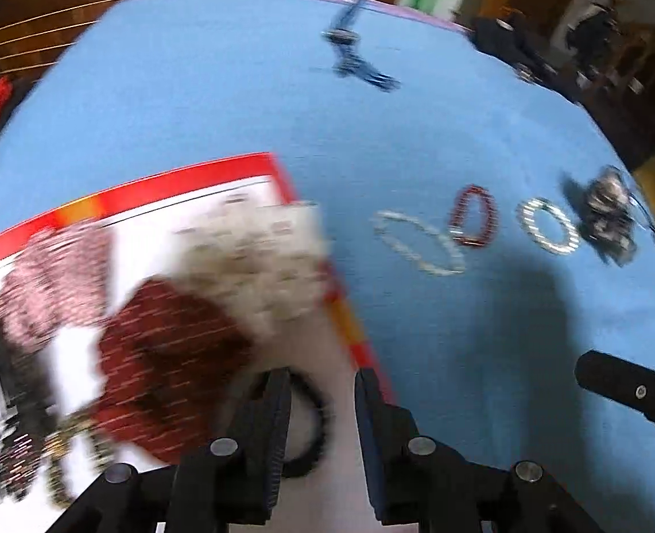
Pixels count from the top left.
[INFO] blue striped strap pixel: (x=356, y=59)
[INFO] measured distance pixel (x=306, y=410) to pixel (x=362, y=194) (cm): 16
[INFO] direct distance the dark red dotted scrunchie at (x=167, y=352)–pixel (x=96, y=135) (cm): 24
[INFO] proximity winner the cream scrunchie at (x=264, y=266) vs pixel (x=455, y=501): pixel (x=455, y=501)
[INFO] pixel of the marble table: marble table not found
